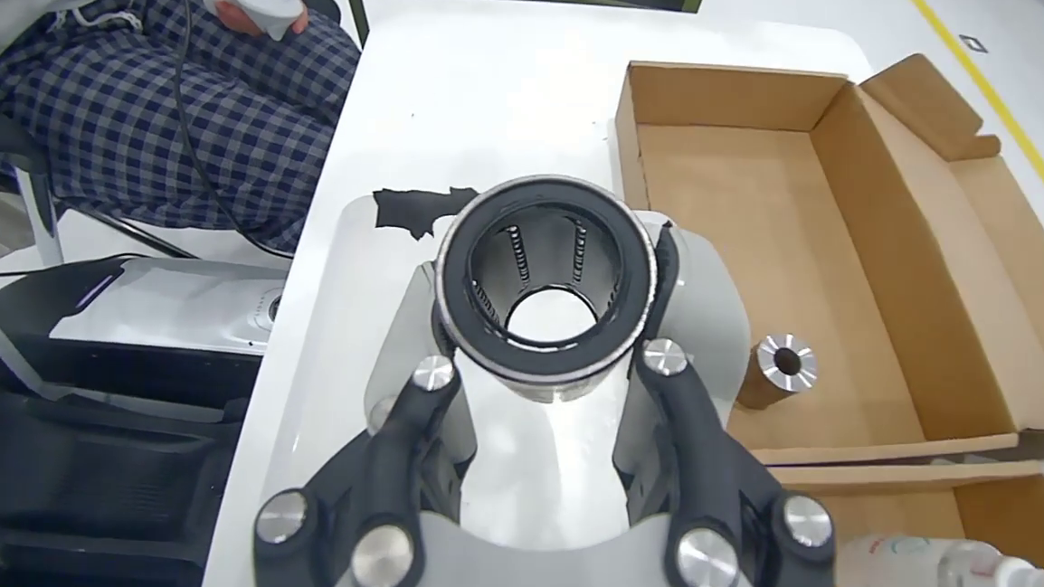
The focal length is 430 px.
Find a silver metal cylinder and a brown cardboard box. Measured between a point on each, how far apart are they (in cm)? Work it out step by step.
Silver metal cylinder: at (782, 364), depth ≈ 27.0 cm
Brown cardboard box: at (874, 229), depth ≈ 34.6 cm
Difference across the image ≈ 15.1 cm
Depth difference = 34.6 - 27.0 = 7.6 cm
Total distance = sqrt(difference across the image^2 + depth difference^2) = sqrt(15.1^2 + 7.6^2) = 16.9 cm
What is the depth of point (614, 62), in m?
0.47
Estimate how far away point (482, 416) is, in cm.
28.5
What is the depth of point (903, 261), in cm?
31.8
